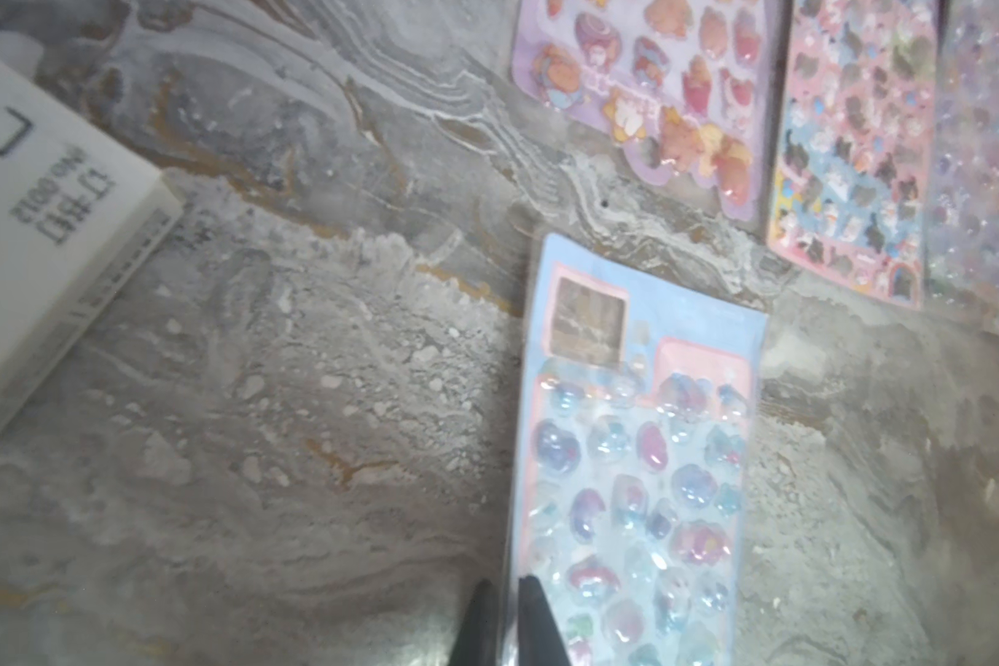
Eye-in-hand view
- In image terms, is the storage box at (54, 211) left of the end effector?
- Yep.
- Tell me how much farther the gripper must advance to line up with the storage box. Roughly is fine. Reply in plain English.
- The storage box is 1 cm ahead.
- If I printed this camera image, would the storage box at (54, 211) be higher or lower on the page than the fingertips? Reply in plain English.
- The storage box at (54, 211) is higher in the camera image.
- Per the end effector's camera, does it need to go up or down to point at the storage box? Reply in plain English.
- Up, in the image.
